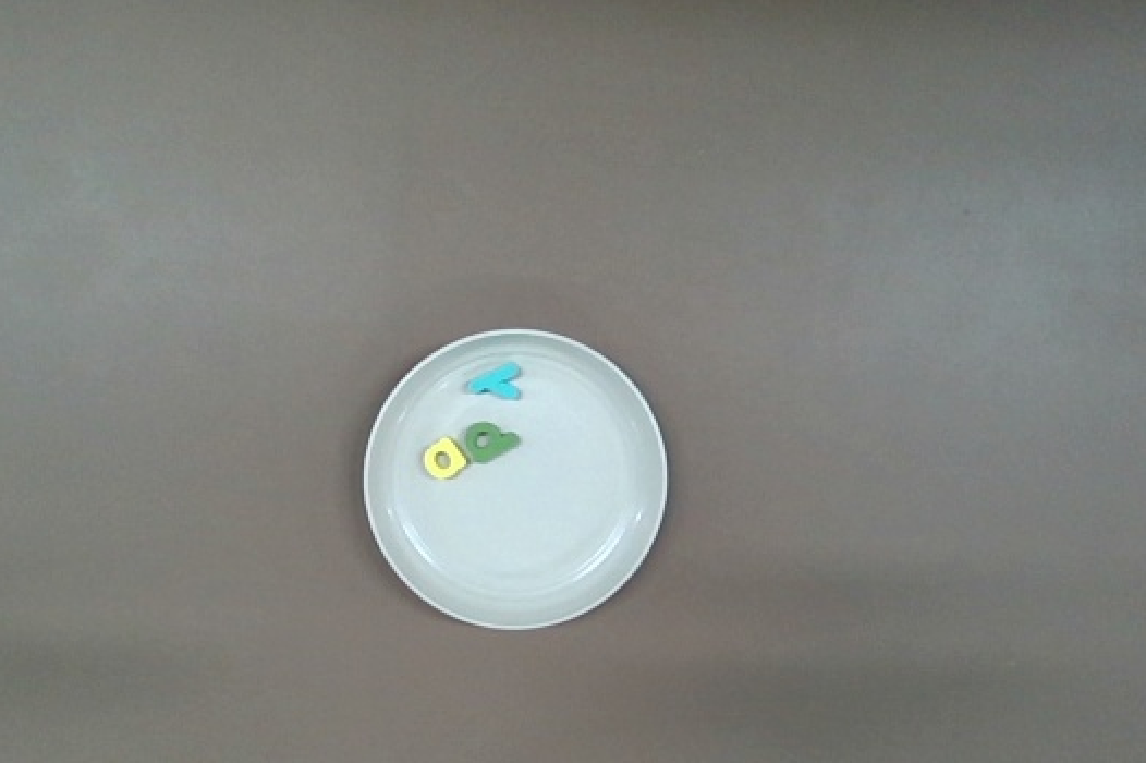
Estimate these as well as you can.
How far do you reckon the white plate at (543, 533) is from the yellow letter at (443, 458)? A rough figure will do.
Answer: 9cm
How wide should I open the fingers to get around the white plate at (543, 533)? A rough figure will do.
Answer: 20cm
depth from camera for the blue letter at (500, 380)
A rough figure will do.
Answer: 56cm
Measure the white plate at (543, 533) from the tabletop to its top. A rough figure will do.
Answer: 2cm
